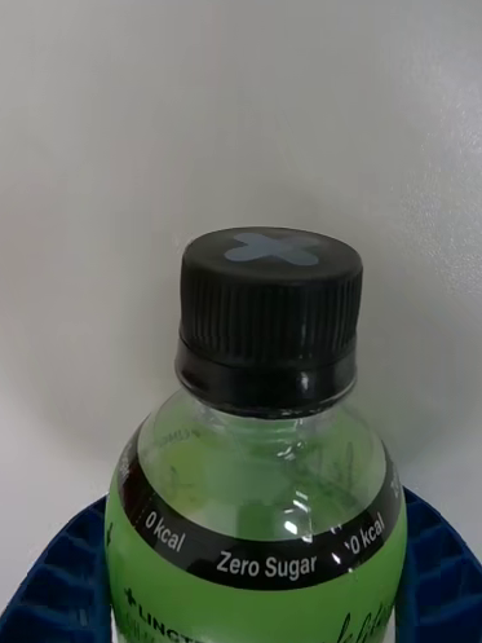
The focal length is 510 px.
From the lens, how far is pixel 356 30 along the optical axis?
0.313 ft

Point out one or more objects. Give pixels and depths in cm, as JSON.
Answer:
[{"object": "green-labelled bottle", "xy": [256, 532], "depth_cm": 9.7}, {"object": "green bottle", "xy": [256, 595], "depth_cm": 9.5}]

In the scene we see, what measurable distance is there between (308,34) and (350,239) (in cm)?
4.1

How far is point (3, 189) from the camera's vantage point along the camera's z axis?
129 mm

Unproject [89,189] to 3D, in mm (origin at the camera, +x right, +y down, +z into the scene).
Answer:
(-36, -32, 123)

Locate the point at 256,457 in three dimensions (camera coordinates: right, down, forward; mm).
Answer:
(3, 28, 102)

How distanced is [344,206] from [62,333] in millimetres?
85

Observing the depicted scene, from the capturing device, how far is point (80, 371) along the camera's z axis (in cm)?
14.8

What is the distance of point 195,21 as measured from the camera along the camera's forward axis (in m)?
0.102

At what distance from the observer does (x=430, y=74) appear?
0.312ft

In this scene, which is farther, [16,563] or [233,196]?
[16,563]

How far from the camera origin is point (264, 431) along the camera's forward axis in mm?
101

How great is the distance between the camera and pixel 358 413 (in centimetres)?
12.8

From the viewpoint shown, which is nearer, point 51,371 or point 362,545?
point 362,545

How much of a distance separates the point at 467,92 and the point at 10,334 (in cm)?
13.0

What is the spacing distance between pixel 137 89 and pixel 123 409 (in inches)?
3.40

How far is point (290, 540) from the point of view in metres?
0.097

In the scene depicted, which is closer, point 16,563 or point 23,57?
point 23,57
